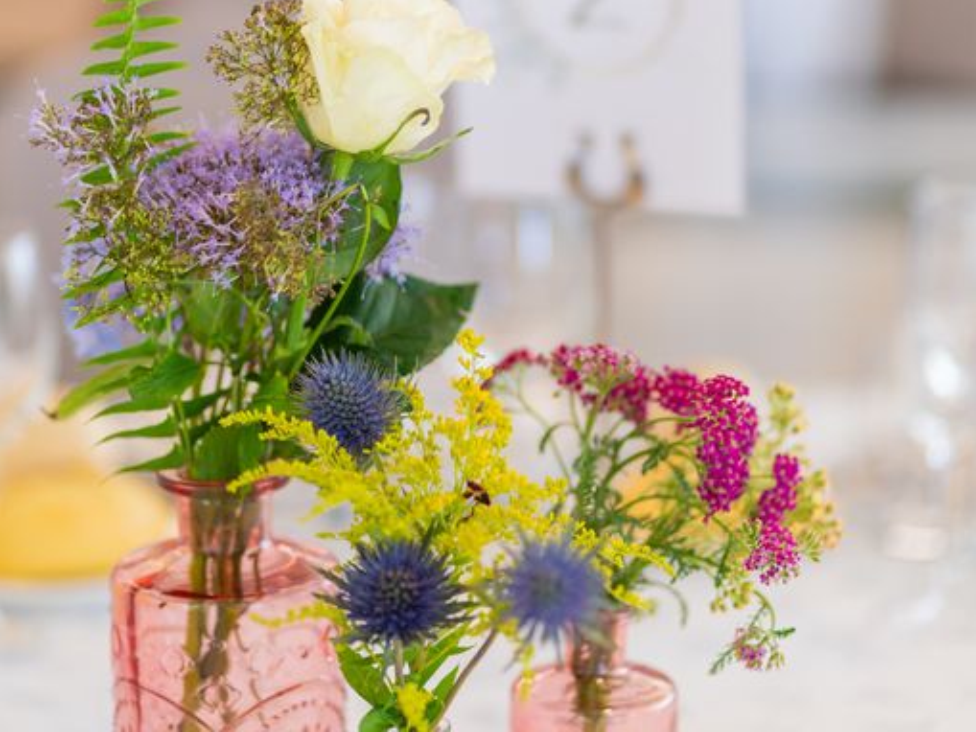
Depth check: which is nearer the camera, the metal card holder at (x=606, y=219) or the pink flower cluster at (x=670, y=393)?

The pink flower cluster

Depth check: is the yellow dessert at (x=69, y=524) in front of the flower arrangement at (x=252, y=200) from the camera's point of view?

No

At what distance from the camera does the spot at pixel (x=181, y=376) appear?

Approximately 95.9 cm

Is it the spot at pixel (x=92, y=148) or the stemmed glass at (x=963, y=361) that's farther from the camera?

The stemmed glass at (x=963, y=361)

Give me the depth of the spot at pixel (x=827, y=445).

Approximately 145.9 cm

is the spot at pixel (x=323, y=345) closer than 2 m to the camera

Yes

